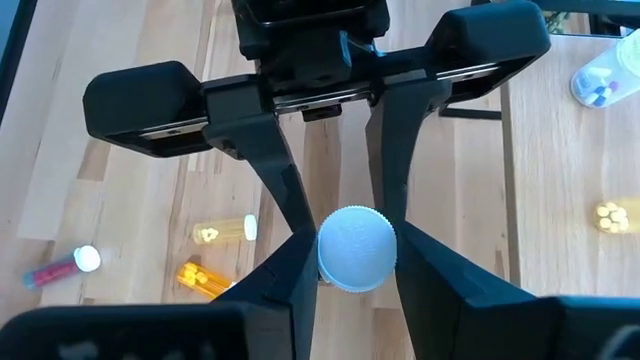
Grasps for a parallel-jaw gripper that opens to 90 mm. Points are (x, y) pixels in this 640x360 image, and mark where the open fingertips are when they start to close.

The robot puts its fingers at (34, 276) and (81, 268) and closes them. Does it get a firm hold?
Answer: No

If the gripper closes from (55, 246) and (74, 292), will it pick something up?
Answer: Yes

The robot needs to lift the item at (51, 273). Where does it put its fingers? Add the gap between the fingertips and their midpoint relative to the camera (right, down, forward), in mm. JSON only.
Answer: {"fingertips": [[60, 252], [71, 285]], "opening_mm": 38, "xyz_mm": [-276, 93, 338]}

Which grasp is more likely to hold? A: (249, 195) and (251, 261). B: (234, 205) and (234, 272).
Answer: A

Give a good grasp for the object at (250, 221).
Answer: [[241, 250], [258, 205]]

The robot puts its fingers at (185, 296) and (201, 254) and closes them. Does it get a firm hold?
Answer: Yes

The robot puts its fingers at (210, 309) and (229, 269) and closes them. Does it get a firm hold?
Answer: No

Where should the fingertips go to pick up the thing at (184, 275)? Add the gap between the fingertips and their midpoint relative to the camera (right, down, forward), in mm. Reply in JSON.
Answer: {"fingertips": [[189, 300], [212, 258]], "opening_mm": 47, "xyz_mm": [-133, 104, 341]}

